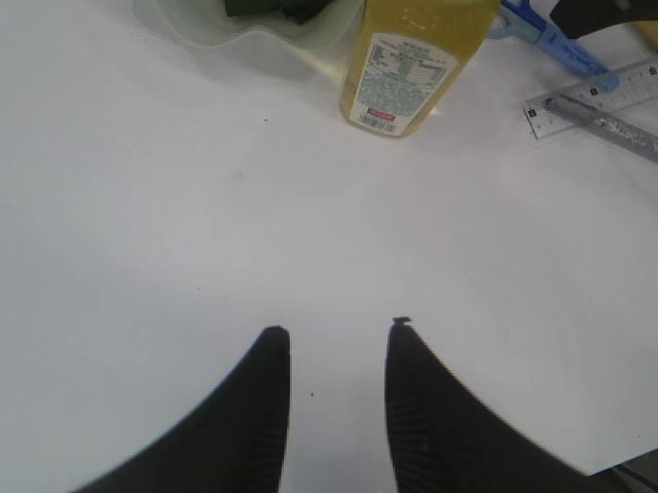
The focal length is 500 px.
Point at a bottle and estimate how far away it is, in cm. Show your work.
Pixel: (410, 62)
Opposite edges: (353, 45), (460, 73)
Apparent size = √((460 - 353)² + (73 - 45)²) = 111 px
Actual size ≈ 5.6 cm
Distance from the camera = focal length × actual size / apparent size = 500 × 5.6 / 111 = 25.2 cm
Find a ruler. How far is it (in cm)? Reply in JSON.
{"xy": [591, 99], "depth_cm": 37.3}
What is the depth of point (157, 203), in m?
0.333
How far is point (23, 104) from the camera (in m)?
0.332
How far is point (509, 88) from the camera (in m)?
0.369
